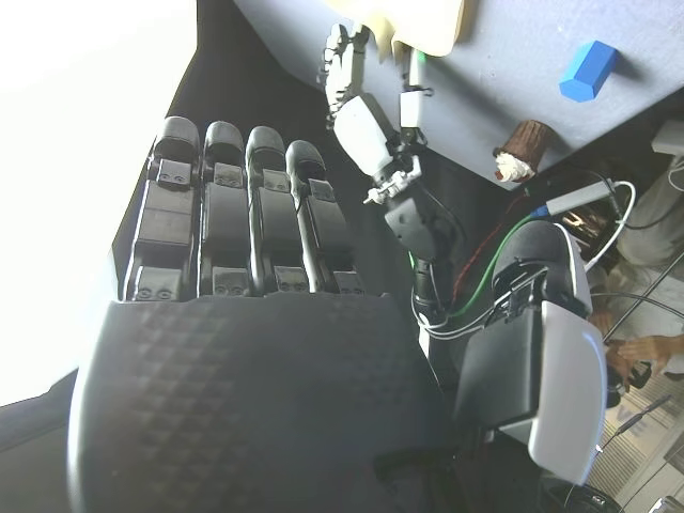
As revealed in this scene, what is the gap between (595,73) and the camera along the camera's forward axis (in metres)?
0.263

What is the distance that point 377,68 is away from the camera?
53.6cm

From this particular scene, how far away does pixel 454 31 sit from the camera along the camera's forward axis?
325 mm

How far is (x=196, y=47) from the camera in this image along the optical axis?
599 mm

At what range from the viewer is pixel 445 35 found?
337 mm

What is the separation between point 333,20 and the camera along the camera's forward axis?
0.470m

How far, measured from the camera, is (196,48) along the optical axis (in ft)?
1.966
